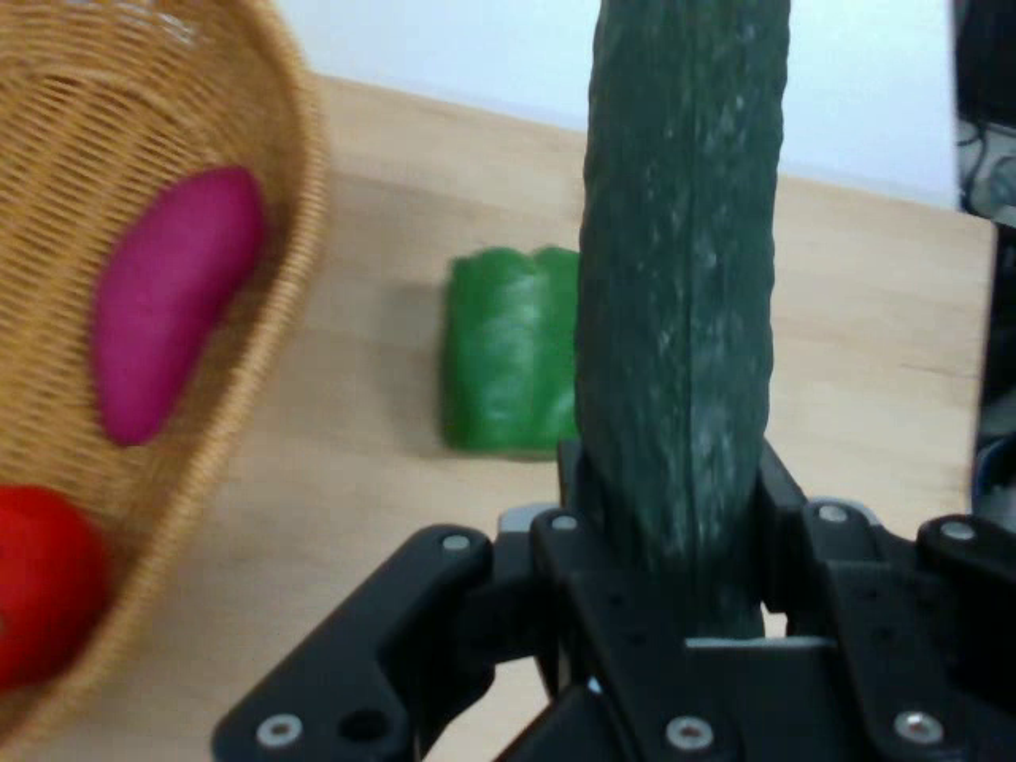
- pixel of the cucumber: (686, 269)
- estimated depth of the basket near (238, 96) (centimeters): 41.2
